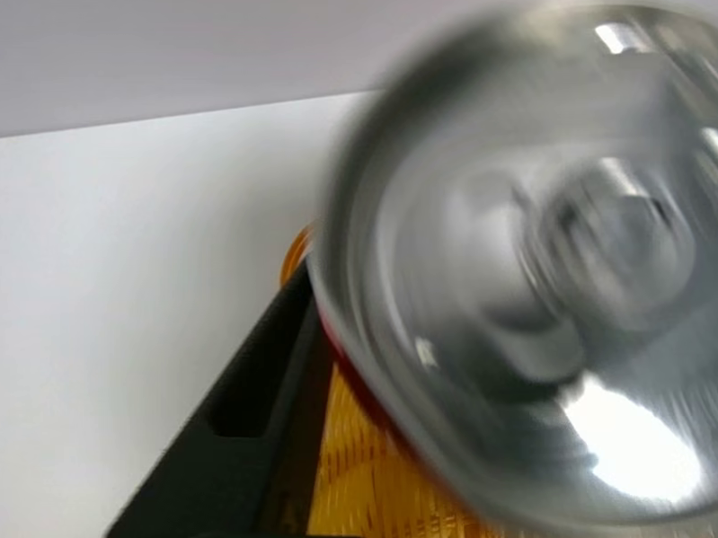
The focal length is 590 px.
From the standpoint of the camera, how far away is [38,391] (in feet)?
0.75

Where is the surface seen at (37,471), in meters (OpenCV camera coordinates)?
(-0.111, 0.071, 0.219)

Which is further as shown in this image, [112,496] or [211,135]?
[211,135]

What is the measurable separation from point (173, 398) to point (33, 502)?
0.06m

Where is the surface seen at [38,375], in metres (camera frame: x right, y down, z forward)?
(-0.115, 0.039, 0.231)

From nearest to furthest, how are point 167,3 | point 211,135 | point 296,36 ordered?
1. point 167,3
2. point 296,36
3. point 211,135

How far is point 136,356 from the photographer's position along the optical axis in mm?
229

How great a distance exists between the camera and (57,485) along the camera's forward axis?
8.53 inches

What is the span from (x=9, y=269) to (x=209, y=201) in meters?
0.08

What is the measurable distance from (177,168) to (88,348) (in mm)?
78

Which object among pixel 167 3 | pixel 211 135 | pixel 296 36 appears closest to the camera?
pixel 167 3

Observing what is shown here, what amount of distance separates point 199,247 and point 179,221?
0.01 m

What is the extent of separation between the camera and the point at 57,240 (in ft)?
0.81

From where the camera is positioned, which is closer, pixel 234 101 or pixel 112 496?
pixel 112 496

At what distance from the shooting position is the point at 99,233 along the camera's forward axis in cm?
24.7

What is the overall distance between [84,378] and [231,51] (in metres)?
0.14

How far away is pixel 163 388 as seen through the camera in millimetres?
223

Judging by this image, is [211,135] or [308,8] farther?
[211,135]

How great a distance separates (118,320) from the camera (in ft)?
0.77

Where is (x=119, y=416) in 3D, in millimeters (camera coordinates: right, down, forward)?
(-85, 53, 222)

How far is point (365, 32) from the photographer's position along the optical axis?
0.779 ft

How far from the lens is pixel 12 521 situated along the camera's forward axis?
215 mm

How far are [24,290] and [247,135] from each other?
0.10 m
